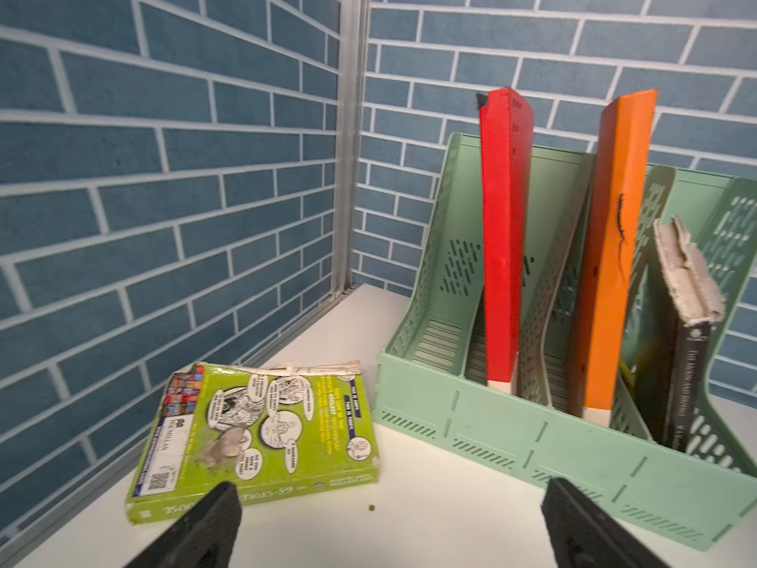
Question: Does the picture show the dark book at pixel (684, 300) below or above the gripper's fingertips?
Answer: Above.

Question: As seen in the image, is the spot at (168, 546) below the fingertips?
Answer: Yes.

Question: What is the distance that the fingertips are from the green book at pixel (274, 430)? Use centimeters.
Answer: 23.3 cm.

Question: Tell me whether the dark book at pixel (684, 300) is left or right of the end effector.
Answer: Right.

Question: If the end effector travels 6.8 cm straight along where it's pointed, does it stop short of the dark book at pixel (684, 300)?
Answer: Yes.

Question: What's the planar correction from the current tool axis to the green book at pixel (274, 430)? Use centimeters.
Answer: Left by 10.8 cm; down by 14.2 cm.

